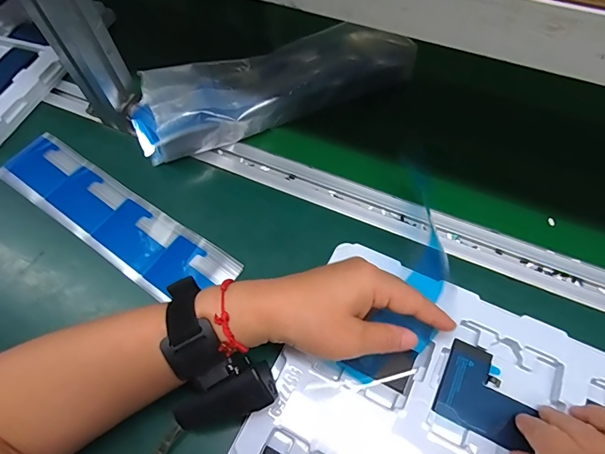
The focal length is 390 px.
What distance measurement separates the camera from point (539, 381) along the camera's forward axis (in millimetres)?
306

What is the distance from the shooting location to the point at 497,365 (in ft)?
1.026

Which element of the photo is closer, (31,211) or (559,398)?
(559,398)

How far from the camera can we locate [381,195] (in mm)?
411

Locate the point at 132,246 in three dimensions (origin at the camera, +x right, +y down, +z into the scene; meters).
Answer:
(-0.188, 0.022, 0.432)

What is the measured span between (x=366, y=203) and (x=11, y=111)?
1.419ft

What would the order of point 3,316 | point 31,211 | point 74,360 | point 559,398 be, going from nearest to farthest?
point 74,360 → point 559,398 → point 3,316 → point 31,211

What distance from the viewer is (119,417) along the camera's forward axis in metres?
0.282

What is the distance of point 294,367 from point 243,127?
258 mm

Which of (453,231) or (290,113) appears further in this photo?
(290,113)

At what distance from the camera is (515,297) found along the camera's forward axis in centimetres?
33.9

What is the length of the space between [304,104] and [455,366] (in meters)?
0.304

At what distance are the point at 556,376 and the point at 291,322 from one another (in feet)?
0.714

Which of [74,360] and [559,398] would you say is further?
[559,398]

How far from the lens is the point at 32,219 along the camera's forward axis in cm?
39.9

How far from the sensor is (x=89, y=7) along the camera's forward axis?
1.165 ft

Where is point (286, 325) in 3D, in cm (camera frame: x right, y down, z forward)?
(-1.1, 6.5, 25.7)

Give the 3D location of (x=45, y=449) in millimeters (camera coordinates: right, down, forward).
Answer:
(-167, 145, 255)

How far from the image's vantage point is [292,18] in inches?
26.64

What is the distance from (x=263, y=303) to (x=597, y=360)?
0.861ft

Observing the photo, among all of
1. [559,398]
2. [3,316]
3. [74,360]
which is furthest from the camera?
[3,316]

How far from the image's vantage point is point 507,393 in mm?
303
